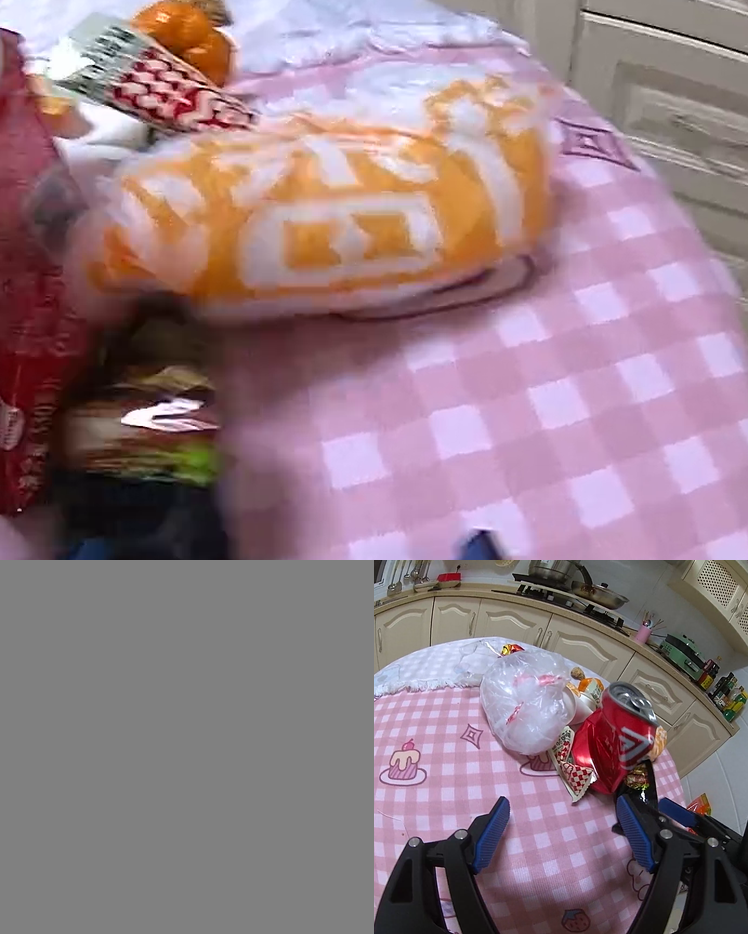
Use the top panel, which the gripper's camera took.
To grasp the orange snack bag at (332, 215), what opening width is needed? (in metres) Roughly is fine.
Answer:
0.05 metres
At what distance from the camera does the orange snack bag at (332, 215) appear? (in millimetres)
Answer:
133 millimetres
